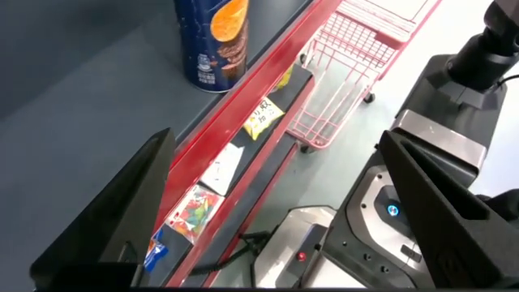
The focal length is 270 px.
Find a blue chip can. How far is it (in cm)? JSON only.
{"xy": [213, 21], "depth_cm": 20.5}
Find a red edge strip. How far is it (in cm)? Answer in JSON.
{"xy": [285, 163], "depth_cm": 122.3}
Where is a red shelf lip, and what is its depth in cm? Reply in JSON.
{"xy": [208, 139], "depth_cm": 26.6}
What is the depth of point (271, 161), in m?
1.17
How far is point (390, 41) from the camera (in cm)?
72.1
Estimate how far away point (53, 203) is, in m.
0.21
